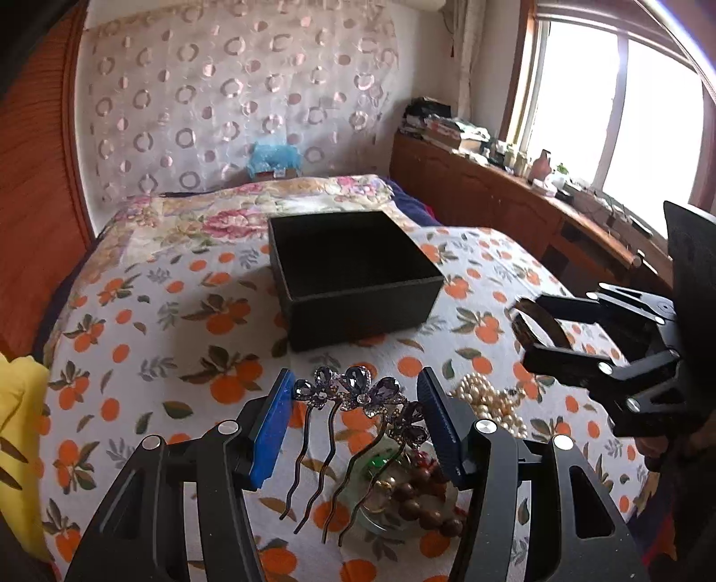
> Calculate the distance from the spot at column 514, row 210 to the orange-print cover at column 178, row 340. Report lengths in metres.
1.537
> Need depth of the spot at column 514, row 210 from the camera. Report lengths in metres.
1.240
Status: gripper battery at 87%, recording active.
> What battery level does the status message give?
87%
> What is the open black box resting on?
The fruit-patterned bed cover
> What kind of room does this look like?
It looks like a bedroom with a large bed in it.
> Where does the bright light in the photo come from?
Bright daylight comes through the window on the right.
> Guess how far the point at column 505, row 421 is from the lens. Report lengths in metres.
0.171
